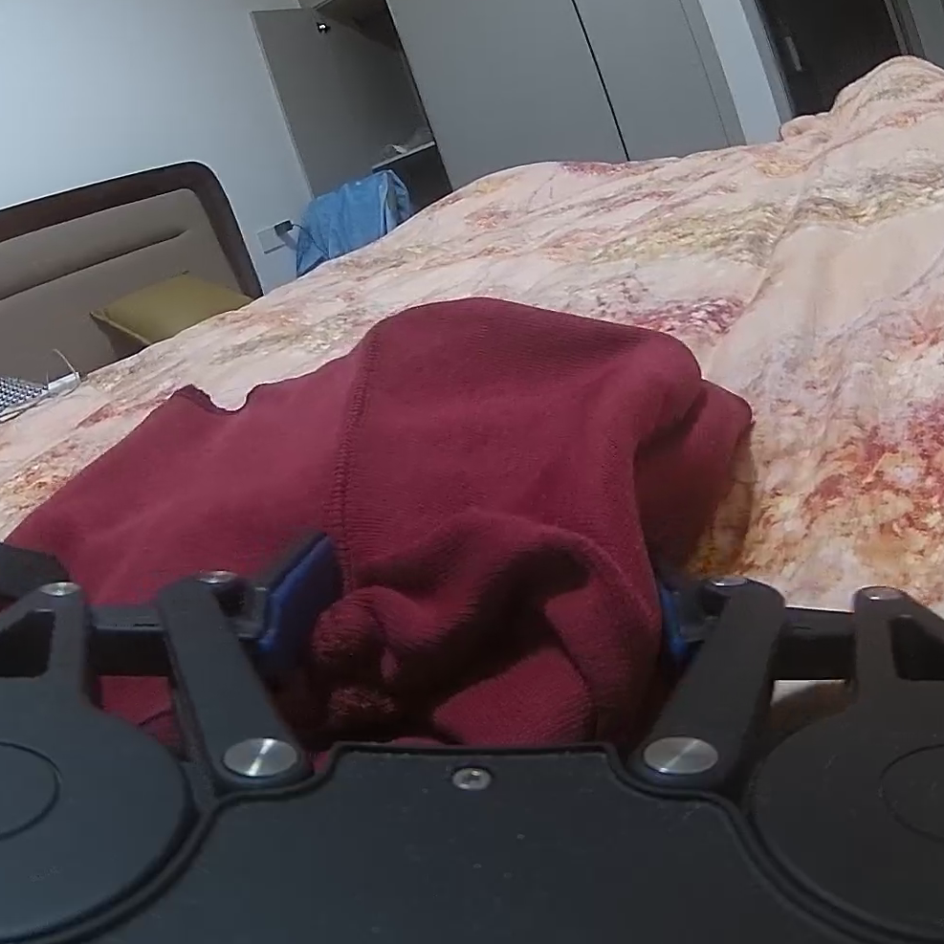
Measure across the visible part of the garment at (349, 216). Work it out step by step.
Actual size: about 52.5 cm
Edge pixels: (296, 242), (407, 189)
Size in pixels = sqrt((407 - 296)^2 + (242 - 189)^2) = 123 px
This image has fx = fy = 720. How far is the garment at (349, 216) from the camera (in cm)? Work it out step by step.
Distance = focal length * actual size / size in pixels = 720 * 52.5 / 123 = 307.3 cm
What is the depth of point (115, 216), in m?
2.008
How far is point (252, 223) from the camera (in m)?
2.800
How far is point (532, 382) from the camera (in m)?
0.184
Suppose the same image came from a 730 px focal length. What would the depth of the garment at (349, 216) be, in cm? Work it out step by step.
Distance = focal length * actual size / size in pixels = 730 * 52.5 / 123 = 311.6 cm
